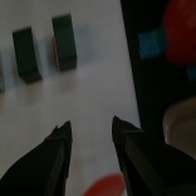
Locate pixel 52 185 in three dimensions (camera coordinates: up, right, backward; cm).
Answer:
(-2.8, -2.0, -8.3)

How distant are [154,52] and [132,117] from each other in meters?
0.067

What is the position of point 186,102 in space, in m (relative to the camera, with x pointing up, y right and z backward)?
(-0.004, 0.103, -0.237)

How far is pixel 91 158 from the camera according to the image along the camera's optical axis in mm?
226

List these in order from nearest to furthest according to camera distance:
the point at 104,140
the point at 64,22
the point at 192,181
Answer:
the point at 192,181 → the point at 64,22 → the point at 104,140

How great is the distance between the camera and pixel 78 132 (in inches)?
8.97

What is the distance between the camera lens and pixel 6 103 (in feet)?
0.733

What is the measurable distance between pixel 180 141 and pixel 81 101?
123 millimetres

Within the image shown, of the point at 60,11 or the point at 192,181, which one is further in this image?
the point at 60,11

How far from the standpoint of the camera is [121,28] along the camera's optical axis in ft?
0.810

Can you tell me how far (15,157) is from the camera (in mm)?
218

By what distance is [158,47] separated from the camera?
9.80 inches

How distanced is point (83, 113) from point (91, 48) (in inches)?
2.37

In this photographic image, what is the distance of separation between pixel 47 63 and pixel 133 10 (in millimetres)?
118

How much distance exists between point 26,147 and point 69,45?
10.0 cm

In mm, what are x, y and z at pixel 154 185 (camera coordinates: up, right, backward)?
(-27, 23, -83)

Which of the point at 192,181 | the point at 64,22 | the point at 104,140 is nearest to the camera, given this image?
the point at 192,181

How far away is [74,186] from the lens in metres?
0.221

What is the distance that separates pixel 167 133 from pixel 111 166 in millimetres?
71

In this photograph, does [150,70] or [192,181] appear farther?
[150,70]

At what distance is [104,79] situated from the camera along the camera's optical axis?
0.238 m

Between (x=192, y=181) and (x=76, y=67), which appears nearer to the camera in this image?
(x=192, y=181)

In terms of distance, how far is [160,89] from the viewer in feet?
0.803
